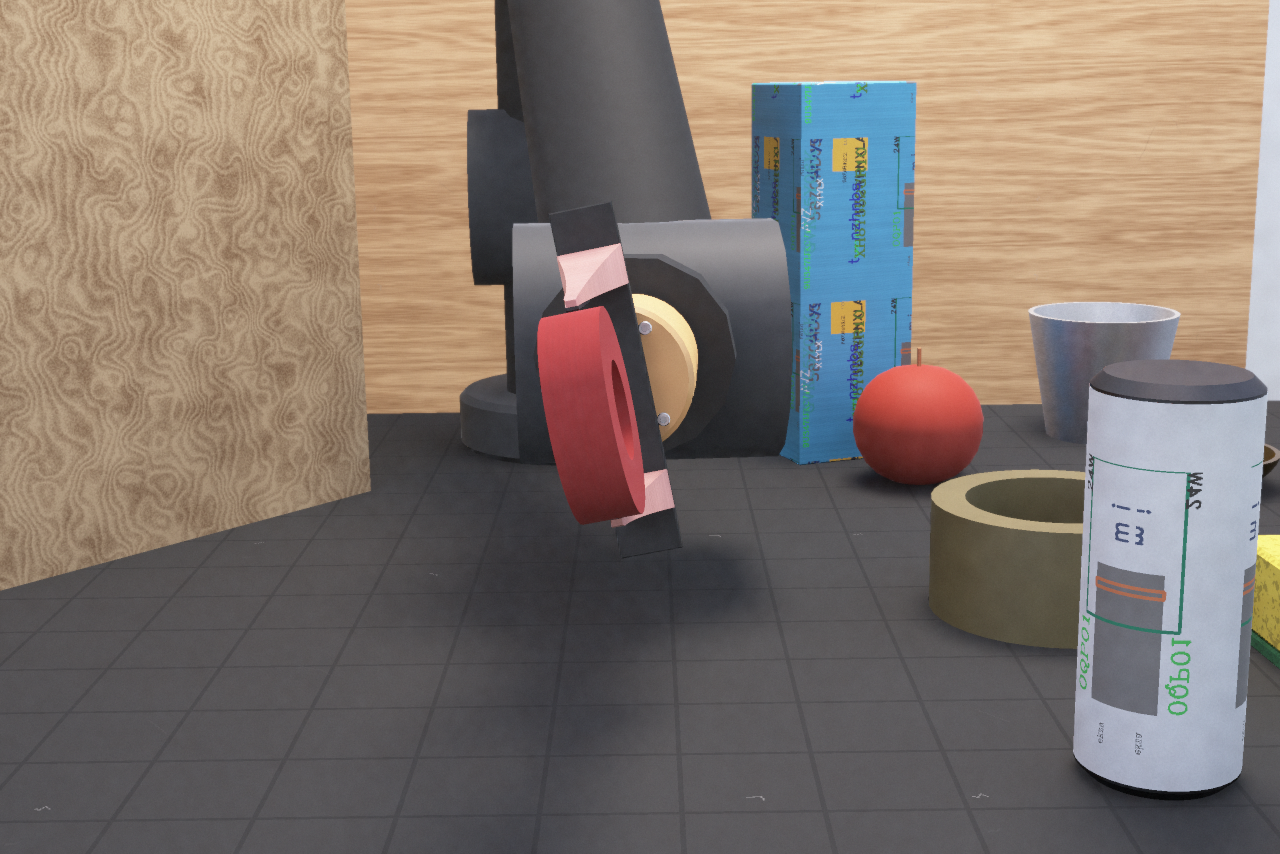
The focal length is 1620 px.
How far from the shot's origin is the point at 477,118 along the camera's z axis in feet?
3.16

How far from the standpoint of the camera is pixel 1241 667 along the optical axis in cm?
50.8

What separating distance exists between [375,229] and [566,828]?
94.6 centimetres

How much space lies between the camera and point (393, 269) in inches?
54.53

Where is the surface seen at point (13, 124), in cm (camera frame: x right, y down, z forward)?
(-27.9, -13.5, 72.2)

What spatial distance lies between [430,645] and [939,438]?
334 mm

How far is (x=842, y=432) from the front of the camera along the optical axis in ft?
3.15

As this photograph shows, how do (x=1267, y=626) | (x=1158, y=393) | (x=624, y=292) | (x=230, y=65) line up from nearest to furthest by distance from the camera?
(x=1158, y=393) < (x=624, y=292) < (x=1267, y=626) < (x=230, y=65)

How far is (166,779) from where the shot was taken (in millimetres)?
541

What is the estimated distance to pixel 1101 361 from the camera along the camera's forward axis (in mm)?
975

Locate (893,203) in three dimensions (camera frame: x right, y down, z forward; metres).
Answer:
(0.148, -0.130, 0.942)

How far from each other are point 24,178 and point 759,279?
1.096 feet

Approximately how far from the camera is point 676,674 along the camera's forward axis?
0.63m

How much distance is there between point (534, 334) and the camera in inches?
26.70

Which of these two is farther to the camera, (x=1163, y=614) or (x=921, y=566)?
(x=921, y=566)

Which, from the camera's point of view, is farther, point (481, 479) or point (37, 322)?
point (481, 479)

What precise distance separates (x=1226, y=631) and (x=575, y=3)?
0.48 metres
